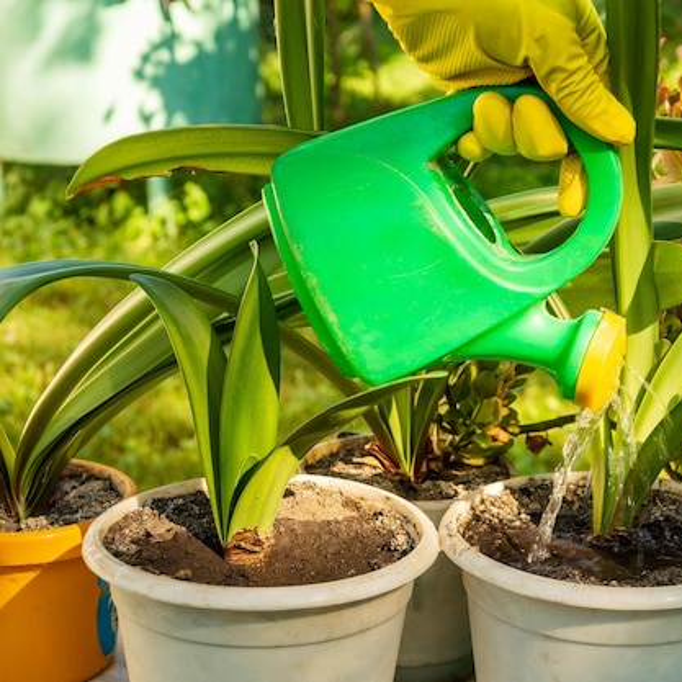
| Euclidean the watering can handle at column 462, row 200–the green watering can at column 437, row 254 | 0.07 metres |
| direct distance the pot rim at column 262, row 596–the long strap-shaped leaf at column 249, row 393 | 0.16 metres |
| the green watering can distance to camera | 1.32 metres |
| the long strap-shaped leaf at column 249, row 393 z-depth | 1.43 metres |
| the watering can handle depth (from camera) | 1.38 metres |
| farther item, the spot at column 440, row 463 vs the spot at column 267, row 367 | the spot at column 440, row 463 |
